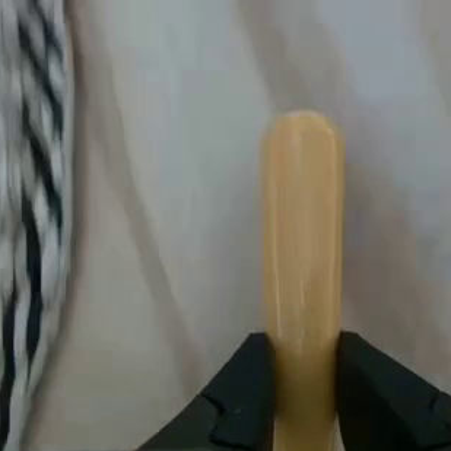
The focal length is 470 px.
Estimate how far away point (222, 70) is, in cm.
12.9
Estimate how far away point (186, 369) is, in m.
0.121
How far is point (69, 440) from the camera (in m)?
0.119
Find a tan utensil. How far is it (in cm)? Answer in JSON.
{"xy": [299, 219], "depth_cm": 10.6}
